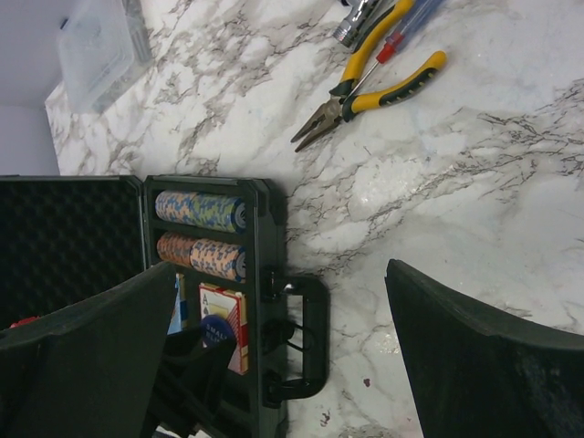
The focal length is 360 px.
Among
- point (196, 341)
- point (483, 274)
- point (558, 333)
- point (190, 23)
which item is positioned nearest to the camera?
point (558, 333)

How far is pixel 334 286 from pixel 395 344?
8.1 cm

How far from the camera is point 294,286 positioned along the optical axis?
0.36 m

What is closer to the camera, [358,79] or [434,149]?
[434,149]

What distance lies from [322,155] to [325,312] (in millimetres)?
161

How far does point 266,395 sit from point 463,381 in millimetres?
348

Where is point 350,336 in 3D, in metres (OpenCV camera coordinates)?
(0.058, 0.119, 0.370)

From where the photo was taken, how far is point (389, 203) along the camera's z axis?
0.33 metres

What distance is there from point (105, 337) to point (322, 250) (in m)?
0.29

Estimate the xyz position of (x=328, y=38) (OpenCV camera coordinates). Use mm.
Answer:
(33, -174, 339)

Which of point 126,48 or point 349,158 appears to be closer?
point 349,158

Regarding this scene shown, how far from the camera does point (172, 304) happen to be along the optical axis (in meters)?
0.14

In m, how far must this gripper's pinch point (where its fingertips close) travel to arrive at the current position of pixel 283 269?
0.25

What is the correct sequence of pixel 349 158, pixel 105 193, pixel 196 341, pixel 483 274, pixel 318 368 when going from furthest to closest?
pixel 105 193 > pixel 196 341 > pixel 318 368 > pixel 349 158 > pixel 483 274

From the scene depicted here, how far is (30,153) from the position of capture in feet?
2.57

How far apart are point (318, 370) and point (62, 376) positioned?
1.097 feet

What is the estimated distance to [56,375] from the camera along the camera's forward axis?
7.4 cm

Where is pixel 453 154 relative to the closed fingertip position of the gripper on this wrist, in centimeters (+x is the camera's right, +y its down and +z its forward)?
(13.3, -7.3, 13.7)

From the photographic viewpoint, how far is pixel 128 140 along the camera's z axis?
585 millimetres

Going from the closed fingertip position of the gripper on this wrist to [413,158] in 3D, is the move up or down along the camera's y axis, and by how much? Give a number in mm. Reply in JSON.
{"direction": "up", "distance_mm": 74}

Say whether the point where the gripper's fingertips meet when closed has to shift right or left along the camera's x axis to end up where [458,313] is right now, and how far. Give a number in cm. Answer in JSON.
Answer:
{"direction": "right", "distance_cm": 4.6}

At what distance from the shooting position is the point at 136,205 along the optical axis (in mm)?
495

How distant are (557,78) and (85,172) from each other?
748 millimetres

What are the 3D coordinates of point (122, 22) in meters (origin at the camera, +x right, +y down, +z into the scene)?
(-0.241, -0.278, 0.494)

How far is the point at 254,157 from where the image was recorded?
1.374 feet

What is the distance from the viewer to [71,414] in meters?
0.08
